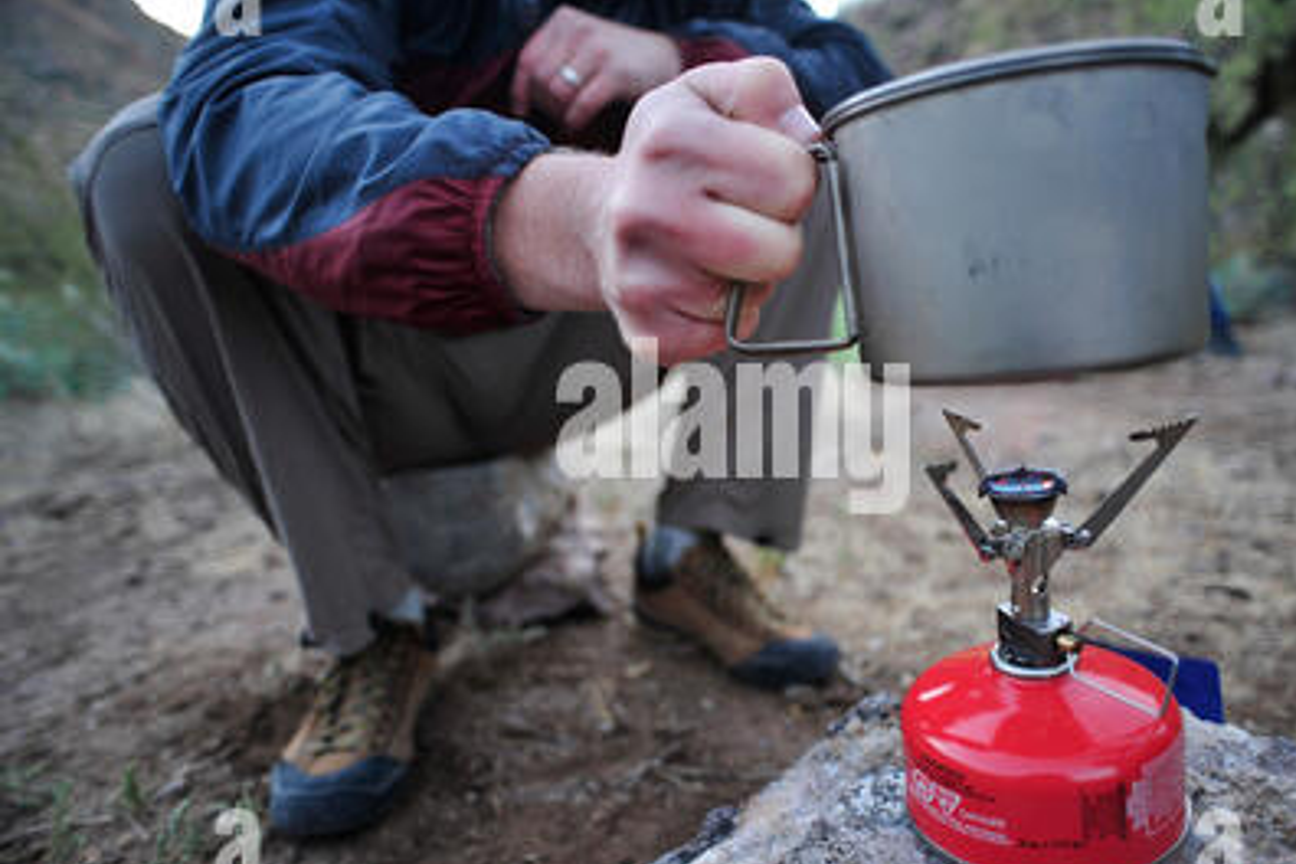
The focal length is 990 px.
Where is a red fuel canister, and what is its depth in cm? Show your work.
Location: (1045, 767)
Edge pixels: (904, 744), (1183, 790)
Apparent size = sqrt((1183 - 904)^2 + (790 - 744)^2) = 283 px
Actual size: about 11.1 cm
Depth = focal length * actual size / apparent size = 990 * 11.1 / 283 = 38.8 cm
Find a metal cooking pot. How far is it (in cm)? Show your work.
Location: (1022, 214)
Edge pixels: (731, 309), (1206, 152)
Apparent size = sqrt((1206 - 731)^2 + (309 - 152)^2) = 500 px
Actual size: about 16.5 cm
Depth = focal length * actual size / apparent size = 990 * 16.5 / 500 = 32.7 cm
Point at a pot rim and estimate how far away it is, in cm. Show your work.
Location: (1019, 67)
Edge pixels: (829, 109), (1196, 47)
Apparent size = sqrt((1196 - 829)^2 + (109 - 47)^2) = 372 px
Actual size: about 11.8 cm
Depth = focal length * actual size / apparent size = 990 * 11.8 / 372 = 31.4 cm
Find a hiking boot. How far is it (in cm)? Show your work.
Location: (355, 738)
Edge pixels: (296, 836), (420, 626)
Apparent size = sqrt((420 - 296)^2 + (836 - 626)^2) = 244 px
Actual size: about 16.9 cm
Depth = focal length * actual size / apparent size = 990 * 16.9 / 244 = 68.6 cm
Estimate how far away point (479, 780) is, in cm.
71.3
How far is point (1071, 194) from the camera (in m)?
0.32
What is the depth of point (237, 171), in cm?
43.5
